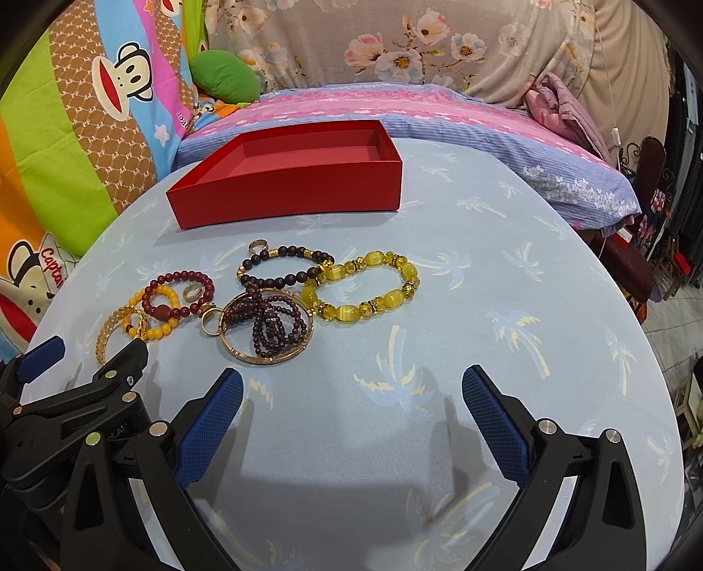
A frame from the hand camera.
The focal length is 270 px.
Q: Tell me the distance from the viewpoint to point (303, 125). Tell me briefly.
A: Estimated at 0.383 m.
Q: Depth-wise, which is further back, point (336, 82) or point (155, 173)? Answer in a sentence.
A: Point (336, 82), it's more distant.
Q: If I drew a straight line from point (336, 82) to point (155, 173), how long would it be? Tell me briefly.
A: approx 0.992 m
Q: For this photo, is point (506, 370) or point (465, 80) closer to the camera? Answer in a sentence.
A: Point (506, 370) is nearer.
Q: Of point (396, 193) and point (203, 311), which lies nearer to the camera? Answer in a sentence.
A: Point (203, 311) is closer.
